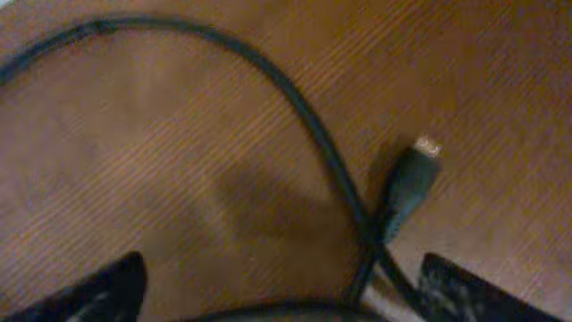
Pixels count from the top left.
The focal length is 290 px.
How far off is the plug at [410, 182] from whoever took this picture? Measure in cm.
The plug at [410, 182] sits about 12.4 cm away.
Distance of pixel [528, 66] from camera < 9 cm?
No.
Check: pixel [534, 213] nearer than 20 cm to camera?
Yes.
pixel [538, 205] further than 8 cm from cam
Yes.
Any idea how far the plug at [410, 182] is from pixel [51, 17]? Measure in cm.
Around 19.6 cm, point to point.
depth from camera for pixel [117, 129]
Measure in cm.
13.3 cm.
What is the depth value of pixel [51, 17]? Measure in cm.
It's 14.9 cm away.
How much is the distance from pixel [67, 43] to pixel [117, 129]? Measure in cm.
Somewhere around 5.7 cm.
